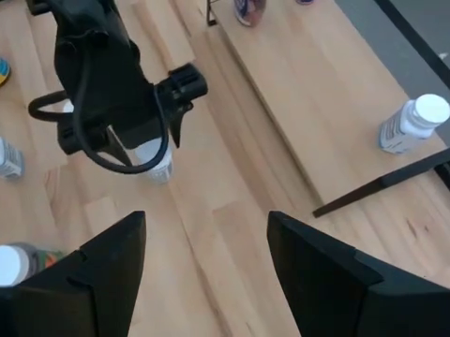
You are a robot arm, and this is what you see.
**Which direction, right or left, must x grow across the image so that the white cap near (6,261) gets a larger x than the white-capped white bottle near (424,112)?
(A) right
(B) left**
B

**If the left side of the image is trimmed away right up to the gripper, is the white cap near (6,261) removed?
(A) yes
(B) no**
A

**To back away from the white-capped white bottle near (424,112), should the gripper move toward the right or left side of the image?
(A) right
(B) left**
B

